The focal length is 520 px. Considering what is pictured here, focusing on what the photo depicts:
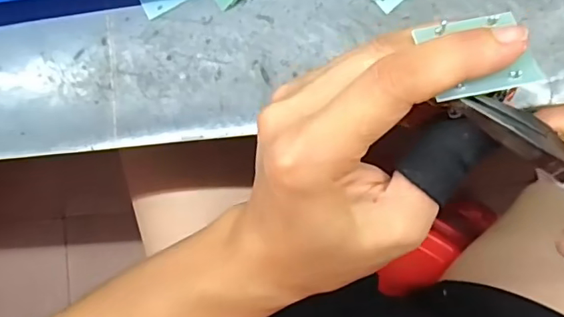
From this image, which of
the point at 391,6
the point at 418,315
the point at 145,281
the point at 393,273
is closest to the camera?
the point at 145,281

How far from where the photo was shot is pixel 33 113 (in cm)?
30.7

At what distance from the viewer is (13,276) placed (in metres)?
1.36

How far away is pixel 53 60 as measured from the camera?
30.4 centimetres

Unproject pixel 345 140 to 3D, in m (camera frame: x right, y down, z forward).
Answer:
(0.020, -0.006, 0.162)

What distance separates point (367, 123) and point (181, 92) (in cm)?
15.7

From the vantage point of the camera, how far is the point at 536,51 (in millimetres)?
263

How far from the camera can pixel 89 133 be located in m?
0.30

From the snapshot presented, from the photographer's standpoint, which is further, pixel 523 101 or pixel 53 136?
pixel 53 136

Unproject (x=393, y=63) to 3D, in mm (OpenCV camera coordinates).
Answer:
(34, -29, 158)

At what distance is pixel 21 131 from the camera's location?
1.012 feet

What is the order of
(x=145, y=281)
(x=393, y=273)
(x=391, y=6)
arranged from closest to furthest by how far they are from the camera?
(x=145, y=281) → (x=391, y=6) → (x=393, y=273)

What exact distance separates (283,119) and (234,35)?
12.4cm

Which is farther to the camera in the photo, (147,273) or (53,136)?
(53,136)

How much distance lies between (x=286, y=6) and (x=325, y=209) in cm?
14.7

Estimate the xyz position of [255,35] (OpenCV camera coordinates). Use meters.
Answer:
(-0.014, -0.068, 0.284)

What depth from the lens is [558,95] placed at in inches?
10.23

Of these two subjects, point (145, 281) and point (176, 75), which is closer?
point (145, 281)

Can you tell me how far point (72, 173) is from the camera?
1075mm

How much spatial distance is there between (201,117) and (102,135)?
0.06 m

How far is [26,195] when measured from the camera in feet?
4.22

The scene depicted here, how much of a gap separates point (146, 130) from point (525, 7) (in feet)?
0.70
